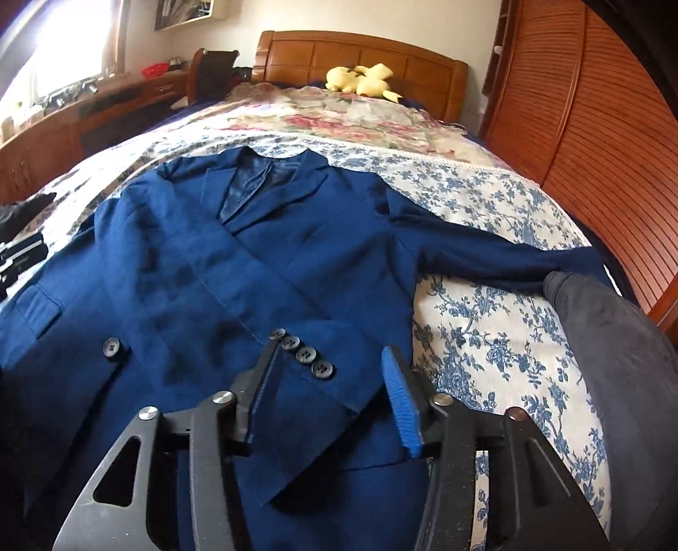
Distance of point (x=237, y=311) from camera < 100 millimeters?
no

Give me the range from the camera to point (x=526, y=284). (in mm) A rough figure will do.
about 283 millimeters

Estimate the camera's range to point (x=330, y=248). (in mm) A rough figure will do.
about 272 millimeters

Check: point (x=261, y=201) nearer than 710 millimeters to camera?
yes

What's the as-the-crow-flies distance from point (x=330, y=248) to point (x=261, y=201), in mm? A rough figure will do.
about 145 millimeters

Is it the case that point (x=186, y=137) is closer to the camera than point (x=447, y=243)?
no

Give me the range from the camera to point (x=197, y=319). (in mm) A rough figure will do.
about 189 millimeters

